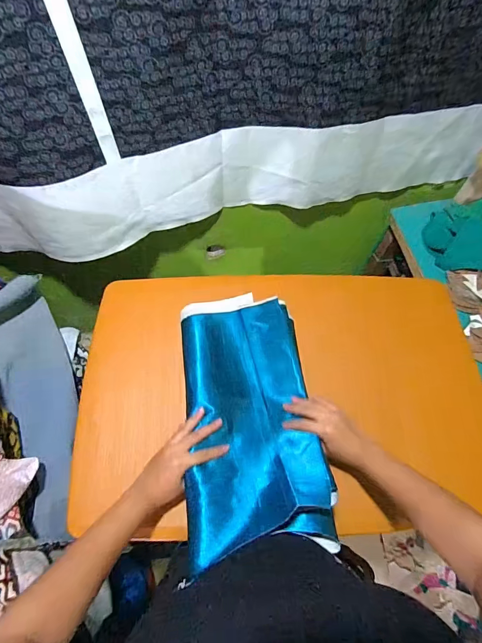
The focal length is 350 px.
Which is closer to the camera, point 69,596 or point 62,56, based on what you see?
point 69,596

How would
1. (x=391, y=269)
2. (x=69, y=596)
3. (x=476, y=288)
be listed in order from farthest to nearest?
1. (x=391, y=269)
2. (x=476, y=288)
3. (x=69, y=596)

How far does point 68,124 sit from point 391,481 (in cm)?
74.9

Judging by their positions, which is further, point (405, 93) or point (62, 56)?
point (405, 93)

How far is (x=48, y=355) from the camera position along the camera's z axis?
736 millimetres

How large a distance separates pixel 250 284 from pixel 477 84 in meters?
0.660

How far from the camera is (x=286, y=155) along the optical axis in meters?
0.836

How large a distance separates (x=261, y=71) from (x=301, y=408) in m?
0.615

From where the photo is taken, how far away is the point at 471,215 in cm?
93.7

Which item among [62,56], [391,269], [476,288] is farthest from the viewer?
[391,269]

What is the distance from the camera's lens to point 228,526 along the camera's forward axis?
0.442 m

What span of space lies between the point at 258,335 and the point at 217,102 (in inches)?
18.16

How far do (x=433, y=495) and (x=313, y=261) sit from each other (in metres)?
0.939

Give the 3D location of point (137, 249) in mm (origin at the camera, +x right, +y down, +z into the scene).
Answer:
(-338, -234, 1151)

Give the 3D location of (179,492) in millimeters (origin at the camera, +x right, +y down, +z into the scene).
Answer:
(-87, 241, 498)

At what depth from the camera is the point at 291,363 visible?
63.6 centimetres

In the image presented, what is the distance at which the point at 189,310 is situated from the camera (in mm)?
689

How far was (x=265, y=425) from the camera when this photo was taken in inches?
22.83

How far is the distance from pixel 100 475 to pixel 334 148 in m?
0.838

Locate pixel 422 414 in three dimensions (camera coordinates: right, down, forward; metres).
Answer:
(0.334, 0.170, 0.650)

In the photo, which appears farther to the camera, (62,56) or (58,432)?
(58,432)

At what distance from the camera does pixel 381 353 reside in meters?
0.704

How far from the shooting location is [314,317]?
0.781 meters
